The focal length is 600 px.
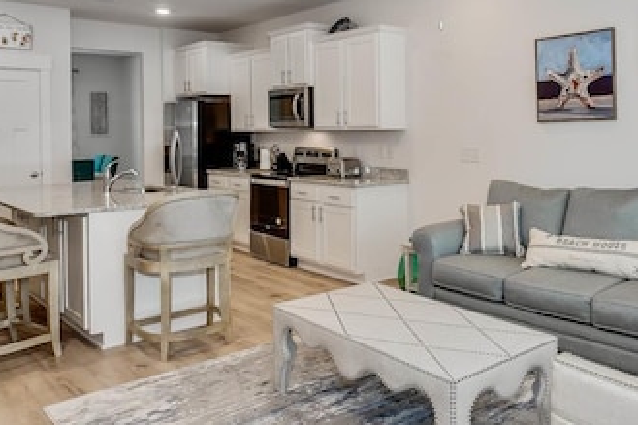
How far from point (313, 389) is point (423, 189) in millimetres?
2525

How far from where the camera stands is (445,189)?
16.9ft

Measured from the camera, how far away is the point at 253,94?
7.08 metres

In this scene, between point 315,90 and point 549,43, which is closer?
point 549,43

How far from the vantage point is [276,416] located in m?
3.04

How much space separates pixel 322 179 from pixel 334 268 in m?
0.84

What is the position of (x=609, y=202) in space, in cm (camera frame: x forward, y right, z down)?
(358, 183, -5)

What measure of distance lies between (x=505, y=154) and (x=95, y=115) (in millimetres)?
6722

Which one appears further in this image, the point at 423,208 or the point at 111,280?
the point at 423,208

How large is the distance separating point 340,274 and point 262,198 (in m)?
1.38

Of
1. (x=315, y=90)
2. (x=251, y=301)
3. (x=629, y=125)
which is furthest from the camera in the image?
(x=315, y=90)

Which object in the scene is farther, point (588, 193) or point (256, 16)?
point (256, 16)

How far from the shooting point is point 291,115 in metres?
6.32

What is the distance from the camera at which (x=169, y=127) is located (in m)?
7.90

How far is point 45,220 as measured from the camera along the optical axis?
4551mm

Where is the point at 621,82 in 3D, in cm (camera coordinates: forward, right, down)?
(368, 201, -86)

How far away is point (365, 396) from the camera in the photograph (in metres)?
3.14

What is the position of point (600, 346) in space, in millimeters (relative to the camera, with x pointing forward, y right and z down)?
(3065, 1473, 703)

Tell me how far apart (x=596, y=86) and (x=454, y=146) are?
4.69 feet

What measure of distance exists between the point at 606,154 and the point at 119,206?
316 centimetres

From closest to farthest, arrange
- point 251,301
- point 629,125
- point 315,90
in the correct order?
1. point 629,125
2. point 251,301
3. point 315,90

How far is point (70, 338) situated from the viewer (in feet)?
14.3

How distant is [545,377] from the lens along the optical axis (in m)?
2.54
